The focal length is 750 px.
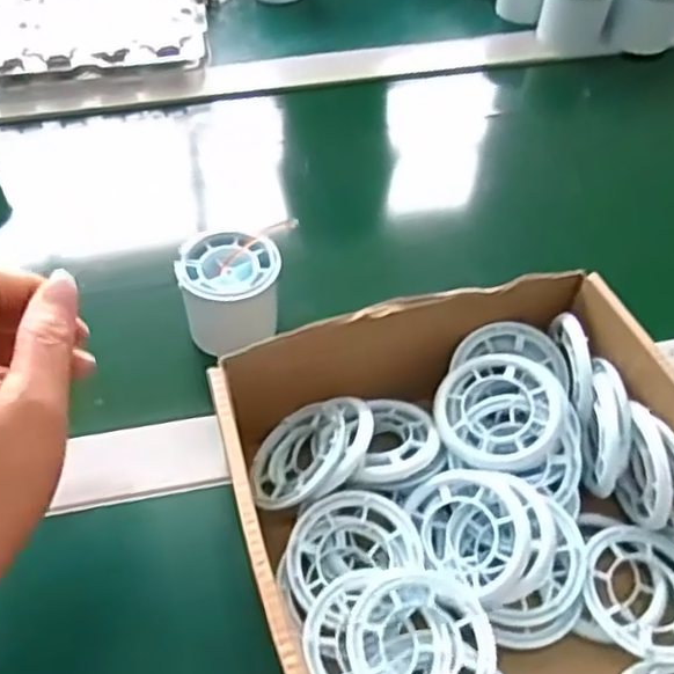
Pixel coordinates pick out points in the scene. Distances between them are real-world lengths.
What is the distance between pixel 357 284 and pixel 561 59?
56.8 cm

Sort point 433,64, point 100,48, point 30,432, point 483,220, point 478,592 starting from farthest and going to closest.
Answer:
point 483,220 → point 433,64 → point 100,48 → point 478,592 → point 30,432

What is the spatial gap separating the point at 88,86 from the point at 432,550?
1.505 ft

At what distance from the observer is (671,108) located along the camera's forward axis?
0.930m

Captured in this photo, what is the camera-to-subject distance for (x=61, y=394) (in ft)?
0.908

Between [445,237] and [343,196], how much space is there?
0.165 meters

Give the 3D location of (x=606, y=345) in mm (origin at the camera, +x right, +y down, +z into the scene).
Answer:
(127, 4, 363)

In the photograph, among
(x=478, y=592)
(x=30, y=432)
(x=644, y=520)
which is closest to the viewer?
(x=30, y=432)

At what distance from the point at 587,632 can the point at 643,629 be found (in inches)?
0.86

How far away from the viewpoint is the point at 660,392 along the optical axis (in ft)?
1.104

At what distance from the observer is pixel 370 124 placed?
3.522 ft

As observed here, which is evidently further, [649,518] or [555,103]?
[555,103]

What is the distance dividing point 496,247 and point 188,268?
2.572ft

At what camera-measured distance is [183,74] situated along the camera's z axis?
0.607 m

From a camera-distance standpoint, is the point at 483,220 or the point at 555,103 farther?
the point at 483,220

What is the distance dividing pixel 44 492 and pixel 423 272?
0.943m

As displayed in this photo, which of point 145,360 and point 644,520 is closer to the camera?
point 644,520

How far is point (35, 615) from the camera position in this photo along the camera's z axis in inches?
14.17

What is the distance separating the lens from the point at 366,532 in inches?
13.00

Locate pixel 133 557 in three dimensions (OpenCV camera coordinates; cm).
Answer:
(-11.3, 12.3, 40.9)

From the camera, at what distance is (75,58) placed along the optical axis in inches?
22.54

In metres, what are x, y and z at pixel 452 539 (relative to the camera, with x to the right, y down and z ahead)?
(0.051, 0.089, 0.334)

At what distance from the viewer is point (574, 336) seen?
362mm
